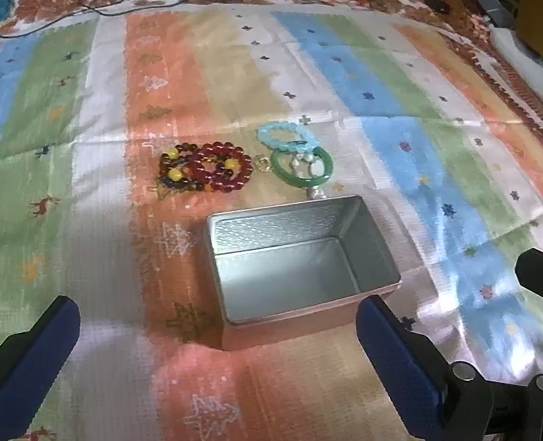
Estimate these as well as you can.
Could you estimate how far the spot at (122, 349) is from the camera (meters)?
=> Approx. 0.240m.
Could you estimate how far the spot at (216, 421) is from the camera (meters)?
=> Approx. 0.222m.
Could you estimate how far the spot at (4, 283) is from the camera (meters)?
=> Approx. 0.244m.
